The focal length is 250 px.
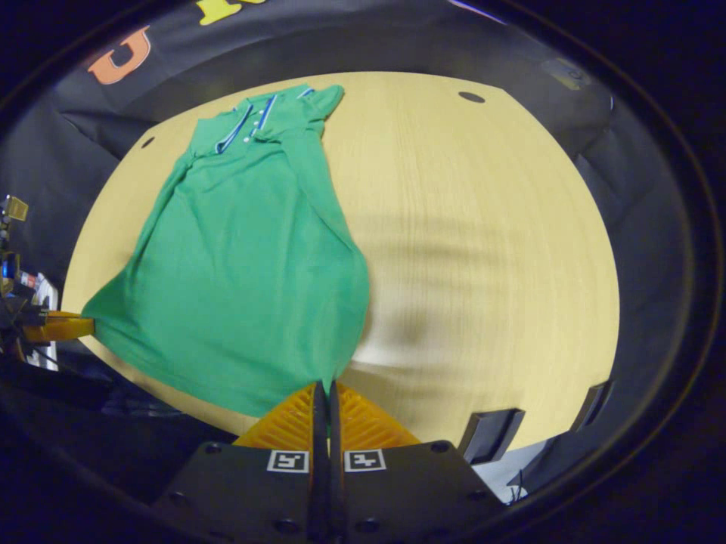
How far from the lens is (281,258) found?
0.704 ft

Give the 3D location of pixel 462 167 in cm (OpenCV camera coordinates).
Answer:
(12.3, -13.8, 24.7)

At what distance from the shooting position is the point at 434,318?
19.3 centimetres

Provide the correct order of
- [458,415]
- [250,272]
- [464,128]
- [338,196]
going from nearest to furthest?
1. [458,415]
2. [250,272]
3. [338,196]
4. [464,128]

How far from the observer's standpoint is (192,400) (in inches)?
6.82

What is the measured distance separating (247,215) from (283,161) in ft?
0.308

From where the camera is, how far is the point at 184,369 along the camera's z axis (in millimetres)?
178

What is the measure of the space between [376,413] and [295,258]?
0.163m

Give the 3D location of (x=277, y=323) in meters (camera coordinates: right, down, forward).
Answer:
(-0.072, 0.051, 0.195)

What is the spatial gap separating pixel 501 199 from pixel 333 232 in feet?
0.622

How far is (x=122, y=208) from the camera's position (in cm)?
29.8

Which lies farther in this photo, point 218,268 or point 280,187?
point 280,187

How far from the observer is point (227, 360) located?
0.183m

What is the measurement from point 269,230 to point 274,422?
7.75 inches

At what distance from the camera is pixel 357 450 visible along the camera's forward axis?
0.215 feet

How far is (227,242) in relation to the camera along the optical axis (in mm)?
226

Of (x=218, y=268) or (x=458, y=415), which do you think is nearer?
(x=458, y=415)

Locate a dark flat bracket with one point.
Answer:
(489, 436)
